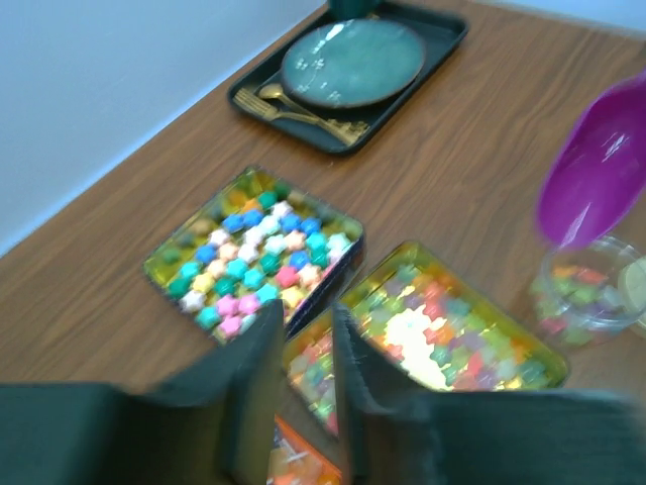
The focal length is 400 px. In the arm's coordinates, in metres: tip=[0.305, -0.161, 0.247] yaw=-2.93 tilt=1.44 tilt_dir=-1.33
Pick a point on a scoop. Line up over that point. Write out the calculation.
Scoop: at (596, 182)
Spot straight below the gripper: (359, 423)
Gap right in the picture ≈ 0.186 m
Gap up in the picture ≈ 0.129 m
Picture right, in the arm's axes = (cos(yaw), sin(yaw)) = (cos(-2.93), sin(-2.93)) = (-0.978, -0.210)
Picture up, in the arm's axes = (-sin(yaw), cos(yaw)) = (0.210, -0.978)
Move = gap right × picture right + gap up × picture up = 0.186 × (-0.978, -0.210) + 0.129 × (0.210, -0.978) = (-0.155, -0.165) m
Target = tip + move = (0.305, -0.161) + (-0.155, -0.165) = (0.150, -0.326) m
Distance to move = √((-0.155)² + (-0.165)²) = 0.226 m
Lined up to begin with (within 0.02 m)? 0.226 ≥ 0.02, so no
